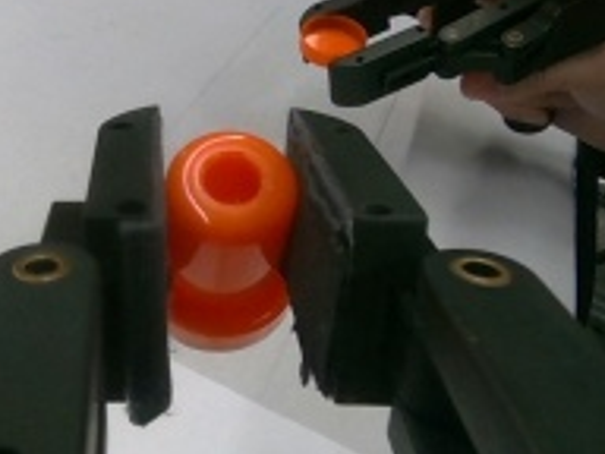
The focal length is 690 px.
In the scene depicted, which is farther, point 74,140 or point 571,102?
point 571,102

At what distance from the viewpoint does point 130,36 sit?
375 mm

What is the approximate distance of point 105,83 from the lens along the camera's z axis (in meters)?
0.335

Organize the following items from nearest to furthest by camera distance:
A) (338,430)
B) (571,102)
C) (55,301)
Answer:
1. (55,301)
2. (338,430)
3. (571,102)

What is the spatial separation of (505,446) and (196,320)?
0.053m

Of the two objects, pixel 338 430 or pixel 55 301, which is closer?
pixel 55 301

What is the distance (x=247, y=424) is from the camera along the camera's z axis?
22.5 centimetres

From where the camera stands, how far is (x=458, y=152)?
1.276ft

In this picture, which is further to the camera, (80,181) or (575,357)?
(80,181)

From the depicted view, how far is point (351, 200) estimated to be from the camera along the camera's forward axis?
8.5 centimetres

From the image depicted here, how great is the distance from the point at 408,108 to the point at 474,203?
0.077 metres

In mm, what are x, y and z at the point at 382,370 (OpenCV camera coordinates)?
(10, 18, 89)

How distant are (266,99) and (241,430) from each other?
0.200 meters

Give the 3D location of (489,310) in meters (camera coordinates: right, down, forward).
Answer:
(0.018, 0.008, 0.072)

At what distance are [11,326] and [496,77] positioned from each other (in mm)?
253

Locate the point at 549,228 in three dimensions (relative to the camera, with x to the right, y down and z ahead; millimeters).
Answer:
(119, 1, 365)

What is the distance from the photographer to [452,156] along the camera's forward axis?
38.6 centimetres

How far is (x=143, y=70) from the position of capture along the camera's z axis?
35.3cm

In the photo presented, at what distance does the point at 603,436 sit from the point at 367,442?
18.8 cm

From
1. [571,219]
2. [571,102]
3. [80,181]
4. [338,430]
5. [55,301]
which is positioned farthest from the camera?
[571,219]

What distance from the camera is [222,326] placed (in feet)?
0.334

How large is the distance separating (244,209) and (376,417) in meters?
0.168

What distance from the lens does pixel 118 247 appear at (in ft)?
0.246
